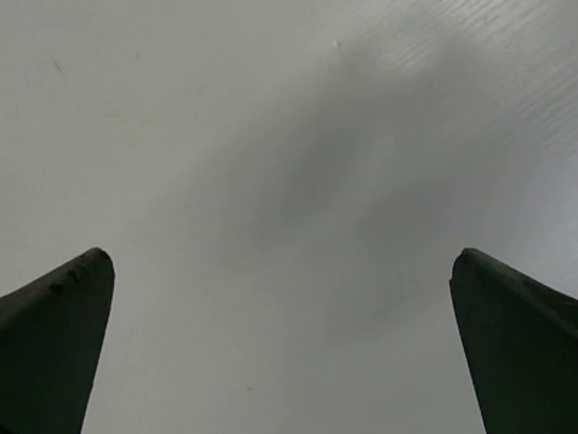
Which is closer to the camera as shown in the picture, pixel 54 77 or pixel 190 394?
pixel 54 77

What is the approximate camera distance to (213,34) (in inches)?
12.60

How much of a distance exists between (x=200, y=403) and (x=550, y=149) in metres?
0.279

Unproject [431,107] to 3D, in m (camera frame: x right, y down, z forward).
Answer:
(0.078, -0.060, 0.303)

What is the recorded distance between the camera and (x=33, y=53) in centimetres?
35.2

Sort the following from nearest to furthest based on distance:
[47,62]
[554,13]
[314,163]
1. [554,13]
2. [314,163]
3. [47,62]

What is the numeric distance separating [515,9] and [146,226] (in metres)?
0.253

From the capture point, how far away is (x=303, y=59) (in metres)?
0.312

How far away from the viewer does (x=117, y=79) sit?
1.125 feet

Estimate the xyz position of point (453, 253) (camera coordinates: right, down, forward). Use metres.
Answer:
(0.094, 0.020, 0.324)

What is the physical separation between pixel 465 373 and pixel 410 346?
0.036 meters

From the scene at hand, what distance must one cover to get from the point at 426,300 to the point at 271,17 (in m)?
0.187

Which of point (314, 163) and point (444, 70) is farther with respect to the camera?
point (314, 163)

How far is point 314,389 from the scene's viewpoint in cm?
37.2

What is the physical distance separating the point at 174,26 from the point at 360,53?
0.364 ft

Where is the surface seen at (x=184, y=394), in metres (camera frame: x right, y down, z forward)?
(-0.073, 0.123, 0.400)

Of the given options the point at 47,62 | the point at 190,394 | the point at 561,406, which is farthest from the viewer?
the point at 190,394

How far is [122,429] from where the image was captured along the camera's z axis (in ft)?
1.388

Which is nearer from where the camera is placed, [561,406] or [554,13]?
[561,406]

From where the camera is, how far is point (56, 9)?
1.113 feet

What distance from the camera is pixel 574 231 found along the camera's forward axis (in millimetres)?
304

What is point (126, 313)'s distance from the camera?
392 millimetres

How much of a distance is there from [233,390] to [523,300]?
0.311 meters
